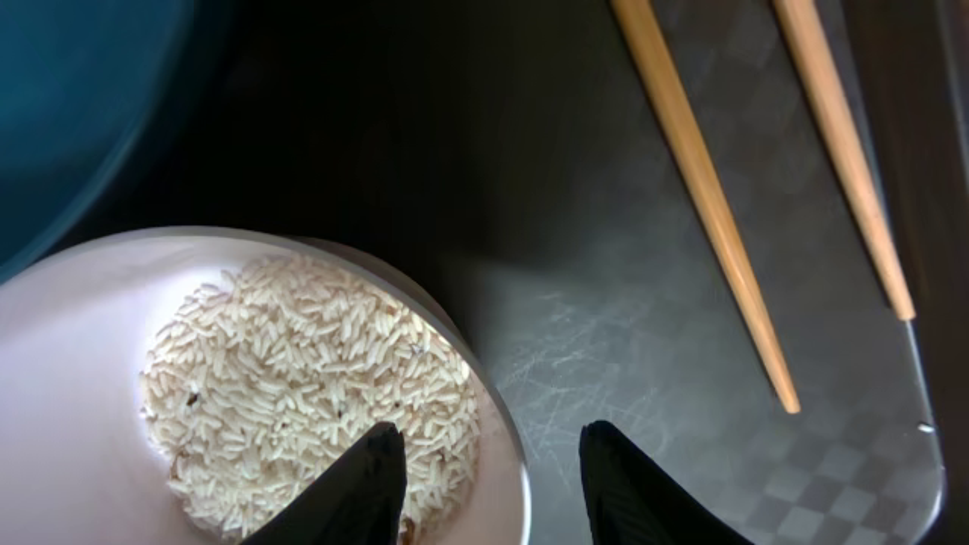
lateral gap to the white bowl near (88, 303): Left 9 centimeters.
range to the white bowl near (88, 303): 11 centimeters.
